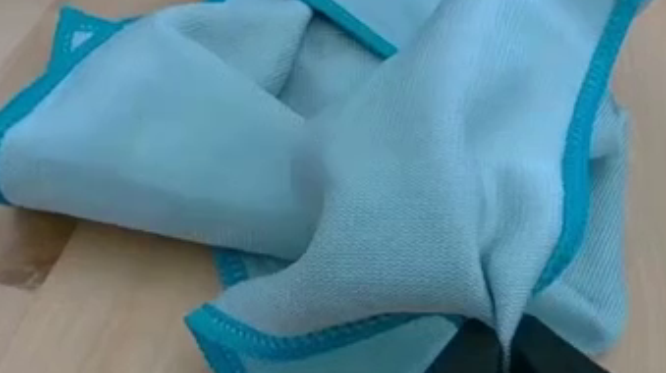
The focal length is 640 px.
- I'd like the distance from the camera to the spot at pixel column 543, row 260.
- 11.3 cm
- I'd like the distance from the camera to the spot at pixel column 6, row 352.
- 16.4 cm
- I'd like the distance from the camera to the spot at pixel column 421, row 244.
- 11.4 cm
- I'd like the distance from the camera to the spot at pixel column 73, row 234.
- 18.5 cm
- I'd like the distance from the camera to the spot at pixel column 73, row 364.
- 16.3 cm
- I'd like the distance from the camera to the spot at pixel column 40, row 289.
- 17.5 cm
